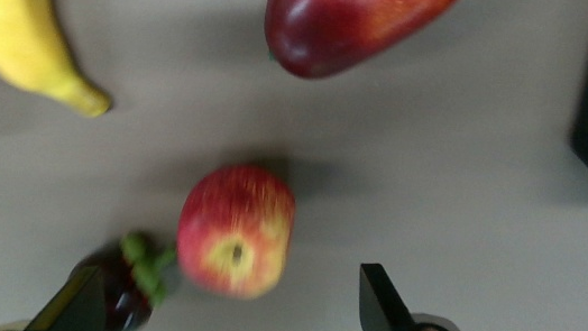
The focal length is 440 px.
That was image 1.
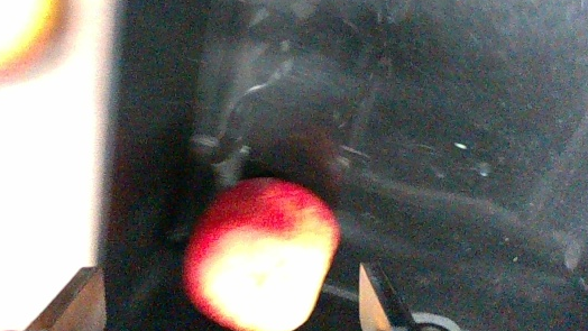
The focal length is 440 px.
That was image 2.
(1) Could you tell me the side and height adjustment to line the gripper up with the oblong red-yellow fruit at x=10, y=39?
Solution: Left 10.7 centimetres / up 9.2 centimetres
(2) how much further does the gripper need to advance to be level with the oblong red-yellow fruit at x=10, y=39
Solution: 4.6 centimetres
